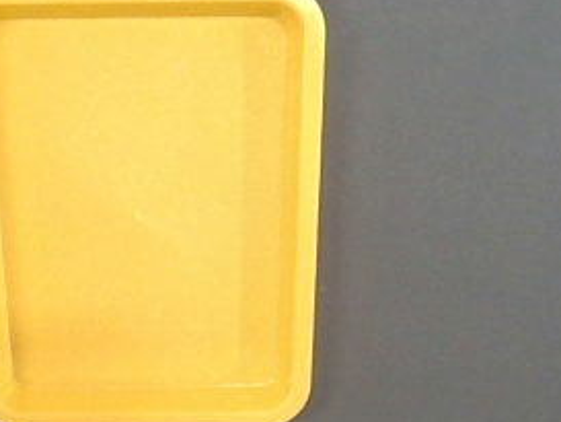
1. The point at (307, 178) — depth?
Around 59.2 cm
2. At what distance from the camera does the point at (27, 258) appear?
Around 60.3 cm
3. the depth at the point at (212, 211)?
Around 61.4 cm
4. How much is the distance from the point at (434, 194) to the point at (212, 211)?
Around 16.9 cm
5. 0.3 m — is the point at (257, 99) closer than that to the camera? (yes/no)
No
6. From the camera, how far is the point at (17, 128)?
Around 58.4 cm
